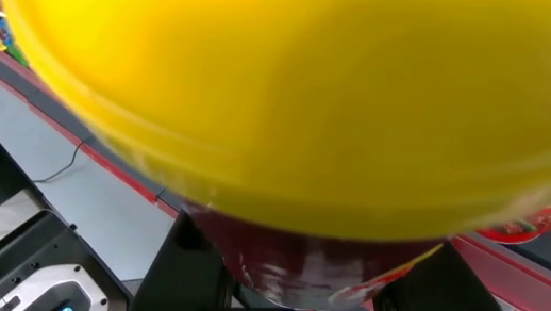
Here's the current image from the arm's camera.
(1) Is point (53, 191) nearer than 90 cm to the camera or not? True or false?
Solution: False
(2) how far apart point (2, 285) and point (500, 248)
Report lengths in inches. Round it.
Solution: ~21 in
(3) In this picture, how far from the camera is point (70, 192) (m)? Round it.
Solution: ~1.38 m
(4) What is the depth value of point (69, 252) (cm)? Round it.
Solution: ~44 cm
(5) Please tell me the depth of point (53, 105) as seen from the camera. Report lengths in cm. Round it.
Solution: ~144 cm
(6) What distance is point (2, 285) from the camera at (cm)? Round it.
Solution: ~41 cm
